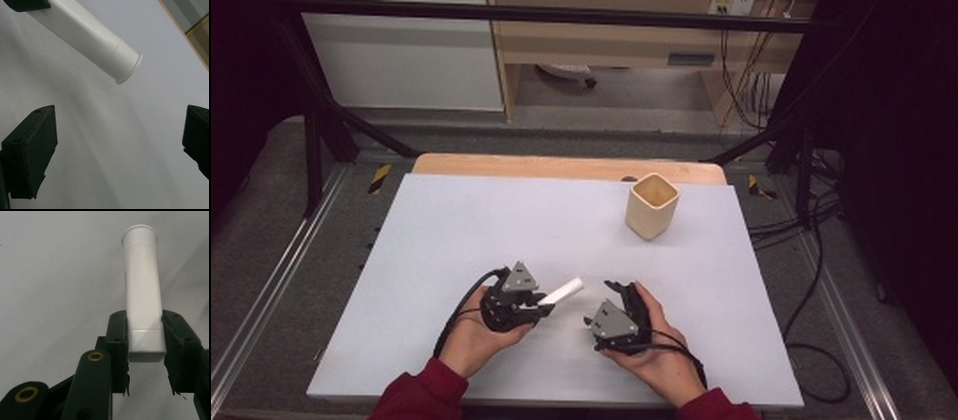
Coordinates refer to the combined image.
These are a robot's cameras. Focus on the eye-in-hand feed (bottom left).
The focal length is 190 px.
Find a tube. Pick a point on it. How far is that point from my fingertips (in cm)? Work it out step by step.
Where the fingertips would meet: at (140, 328), depth ≈ 11.4 cm
Tube: at (140, 276), depth ≈ 9.5 cm
Ahead = object depth − fingertip depth = 9.5 − 11.4 = -1.9 cm
Right of the fingertips ≈ -0.2 cm
Down from the fingertips ≈ -2.7 cm
Distance = √(ahead² + right² + down²) = √((-1.9)² + (-0.2)² + (-2.7)²) = 3.3 cm
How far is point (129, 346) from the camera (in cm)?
8.3
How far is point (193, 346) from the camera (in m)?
0.069
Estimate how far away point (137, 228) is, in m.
0.112
